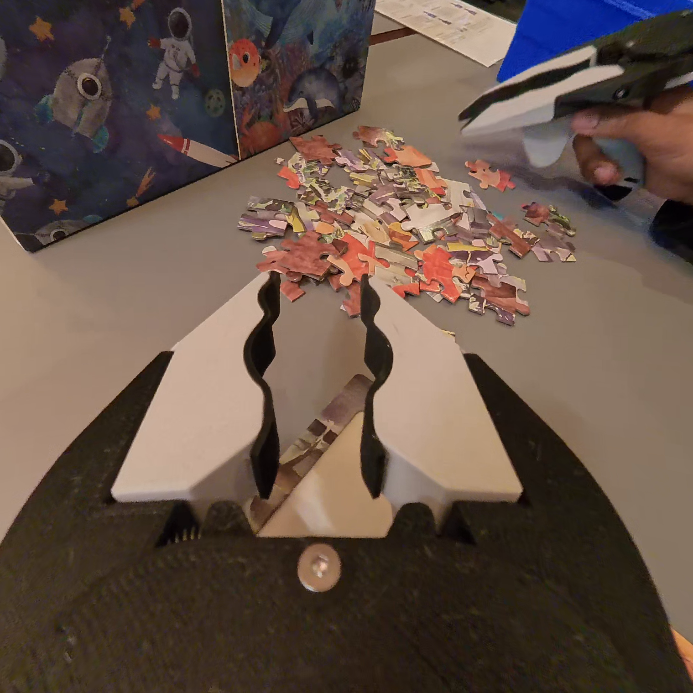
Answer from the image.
Prompt: Who is nearer to the camera, the point at (121, 115) or the point at (471, 49)? Answer in a sentence.
Response: In the comparison between the point at (121, 115) and the point at (471, 49), the closer to the camera is the point at (121, 115).

Prompt: Distance of the point at (559, 390) from the lens? Answer in a sentence.
Response: The estimated depth of the point at (559, 390) from the camera is 8.8 inches.

Prompt: Which is the more faraway one, the point at (647, 31) or the point at (132, 123)? Answer in a sentence.
Response: Of the point at (647, 31) and the point at (132, 123), the camera is farther from the point at (647, 31).

Prompt: What is the distance between the camera and the point at (487, 500)? Answer in a sentence.
Response: Measured from the camera, the point at (487, 500) is 2.6 inches away.

Prompt: Is the point at (302, 241) less than 4 inches away from where the picture was taken?
Response: no

Prompt: Estimate, in the real 3D scene, the distance from the point at (559, 390) to the point at (471, 49). Answer in a sentence.
Response: Between the point at (559, 390) and the point at (471, 49), the distance is 19.8 inches.

Prompt: Quick check: how far is the point at (132, 123) from the point at (302, 241)? Answer in a sentence.
Response: The actual distance between the point at (132, 123) and the point at (302, 241) is close to 4.5 inches.

